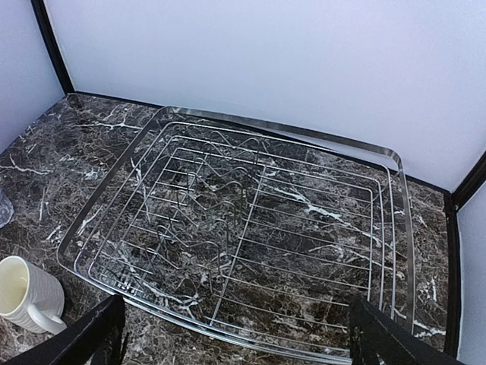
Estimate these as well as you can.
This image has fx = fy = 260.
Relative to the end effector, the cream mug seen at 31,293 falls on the left.
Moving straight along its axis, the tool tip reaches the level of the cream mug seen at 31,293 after 9.6 centimeters.
